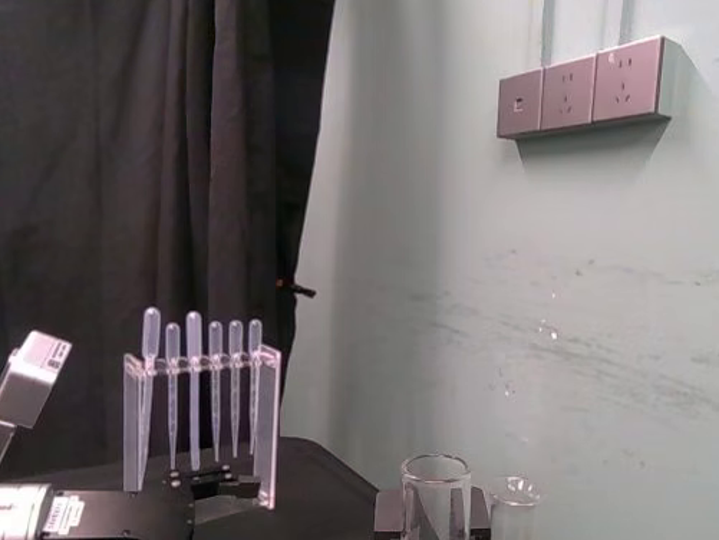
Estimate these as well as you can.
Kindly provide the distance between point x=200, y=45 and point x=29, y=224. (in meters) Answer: 0.489 m or so.
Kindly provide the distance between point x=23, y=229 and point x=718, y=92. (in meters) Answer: 1.185 m or so.
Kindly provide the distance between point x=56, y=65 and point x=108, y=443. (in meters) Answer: 0.767 m or so.
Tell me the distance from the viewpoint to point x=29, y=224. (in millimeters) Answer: 1145 mm, roughly.
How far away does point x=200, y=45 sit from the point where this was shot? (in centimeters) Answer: About 103.0 cm.
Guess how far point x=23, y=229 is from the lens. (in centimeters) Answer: Roughly 114.3 cm.
